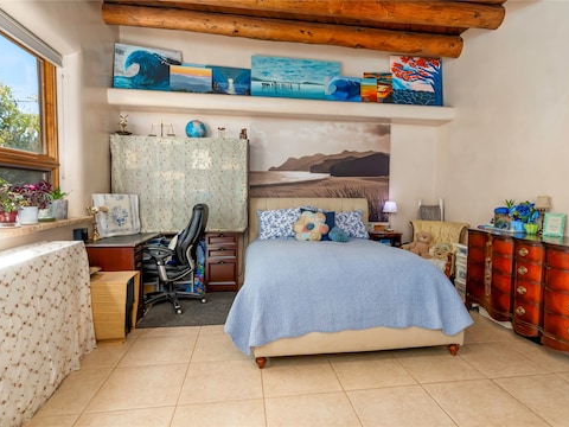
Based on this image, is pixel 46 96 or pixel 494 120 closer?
pixel 46 96

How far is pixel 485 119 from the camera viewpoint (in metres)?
3.96

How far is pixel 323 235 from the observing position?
3725 millimetres

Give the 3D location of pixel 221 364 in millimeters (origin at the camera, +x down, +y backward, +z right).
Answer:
(1145, -2466, -474)

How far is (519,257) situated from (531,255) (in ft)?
0.42

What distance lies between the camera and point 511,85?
11.6ft

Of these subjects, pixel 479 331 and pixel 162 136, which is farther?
pixel 162 136

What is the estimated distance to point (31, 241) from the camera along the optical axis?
2.67 meters

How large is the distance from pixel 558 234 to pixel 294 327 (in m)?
2.59

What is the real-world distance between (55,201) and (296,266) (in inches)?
84.1

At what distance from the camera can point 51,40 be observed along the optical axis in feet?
9.82

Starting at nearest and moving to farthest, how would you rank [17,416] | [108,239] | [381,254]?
[17,416] < [381,254] < [108,239]

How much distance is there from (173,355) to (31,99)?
2562 millimetres

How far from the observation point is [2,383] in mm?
1668

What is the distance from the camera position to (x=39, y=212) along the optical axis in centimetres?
266

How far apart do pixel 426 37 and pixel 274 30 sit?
81.8 inches

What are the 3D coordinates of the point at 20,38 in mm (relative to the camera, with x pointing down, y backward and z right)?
(-1385, -2655, -2082)

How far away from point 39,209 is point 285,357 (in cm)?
228

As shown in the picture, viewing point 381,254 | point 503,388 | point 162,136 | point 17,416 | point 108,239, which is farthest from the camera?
point 162,136

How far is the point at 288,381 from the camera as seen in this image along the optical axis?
7.33ft

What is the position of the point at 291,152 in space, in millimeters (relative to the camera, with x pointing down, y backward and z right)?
(-901, -4762, 108)

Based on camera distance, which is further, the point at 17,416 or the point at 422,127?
the point at 422,127

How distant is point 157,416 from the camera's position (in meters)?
1.90
